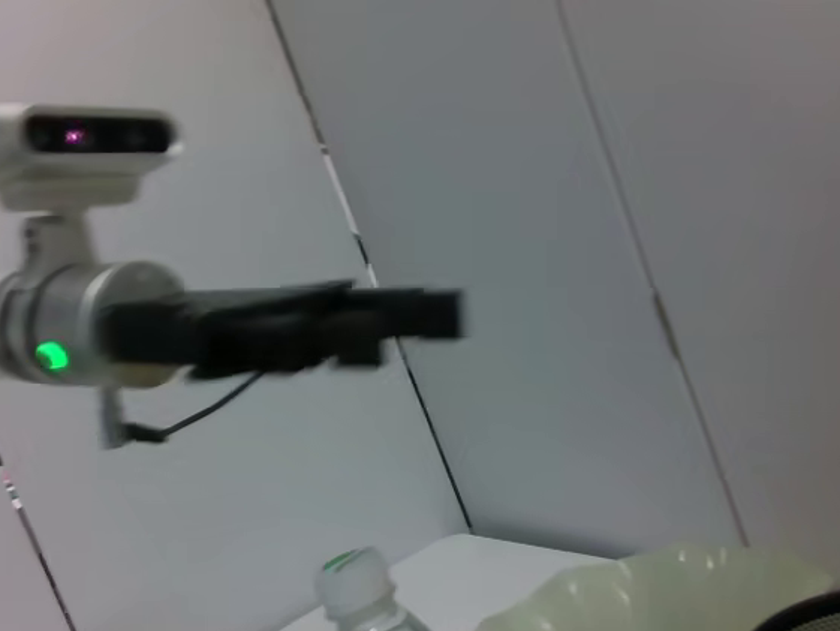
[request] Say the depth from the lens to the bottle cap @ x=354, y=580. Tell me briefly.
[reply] 383 millimeters.
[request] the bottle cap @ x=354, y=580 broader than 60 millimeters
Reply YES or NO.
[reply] NO.
